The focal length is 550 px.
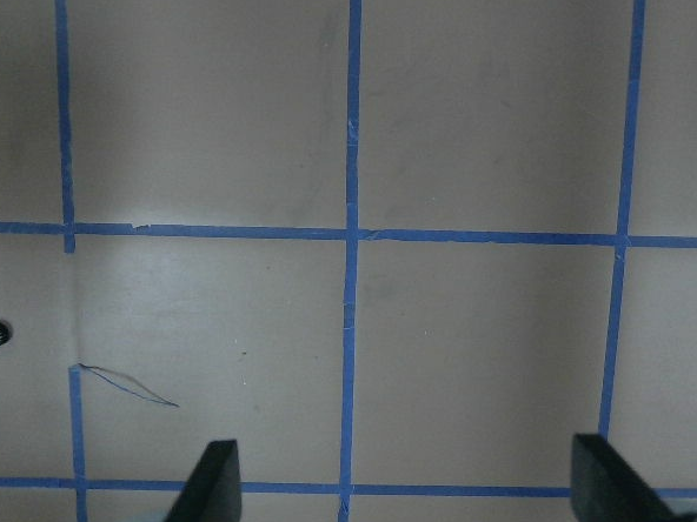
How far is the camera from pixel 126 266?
487mm

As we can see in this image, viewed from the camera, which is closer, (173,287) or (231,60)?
(231,60)

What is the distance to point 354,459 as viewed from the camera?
20.22 inches

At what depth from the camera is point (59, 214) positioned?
0.480 meters

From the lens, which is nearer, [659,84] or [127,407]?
[659,84]

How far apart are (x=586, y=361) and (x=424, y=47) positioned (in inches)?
12.43

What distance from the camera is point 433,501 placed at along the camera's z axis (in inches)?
20.46

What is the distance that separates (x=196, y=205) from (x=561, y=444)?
1.311 feet

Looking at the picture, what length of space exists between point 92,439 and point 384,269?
0.311m

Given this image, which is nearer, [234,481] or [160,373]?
[234,481]

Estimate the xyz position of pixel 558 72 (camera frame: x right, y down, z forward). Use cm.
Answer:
(17.9, -16.1, 45.9)

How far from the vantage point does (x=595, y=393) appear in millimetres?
503

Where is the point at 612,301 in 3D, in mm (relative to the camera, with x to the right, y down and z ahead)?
(239, 37, 489)

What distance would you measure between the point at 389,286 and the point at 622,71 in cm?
27.2

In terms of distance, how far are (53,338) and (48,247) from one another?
3.23 inches

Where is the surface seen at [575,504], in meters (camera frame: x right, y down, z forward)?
(0.060, 0.064, 0.143)

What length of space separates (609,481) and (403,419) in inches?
15.64

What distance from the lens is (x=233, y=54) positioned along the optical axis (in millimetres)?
458

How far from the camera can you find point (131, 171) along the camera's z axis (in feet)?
1.555

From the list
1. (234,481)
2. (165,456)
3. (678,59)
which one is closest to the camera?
(234,481)

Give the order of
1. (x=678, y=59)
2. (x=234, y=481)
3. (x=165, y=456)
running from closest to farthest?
1. (x=234, y=481)
2. (x=678, y=59)
3. (x=165, y=456)

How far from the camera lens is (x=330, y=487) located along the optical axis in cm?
51.8

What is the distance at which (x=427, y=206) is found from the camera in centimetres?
47.7
